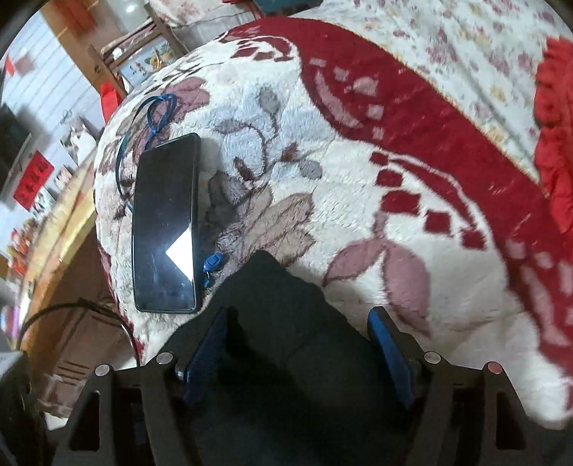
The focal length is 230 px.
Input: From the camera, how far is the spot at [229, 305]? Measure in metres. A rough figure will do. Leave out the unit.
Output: 0.13
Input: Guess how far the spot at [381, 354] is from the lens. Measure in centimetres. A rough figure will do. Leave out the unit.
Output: 9
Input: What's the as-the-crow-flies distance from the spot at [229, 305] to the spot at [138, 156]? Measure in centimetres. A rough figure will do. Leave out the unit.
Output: 20
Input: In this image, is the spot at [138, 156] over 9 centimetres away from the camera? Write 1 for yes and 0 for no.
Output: 1
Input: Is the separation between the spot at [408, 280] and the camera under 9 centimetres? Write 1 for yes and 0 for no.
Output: 0
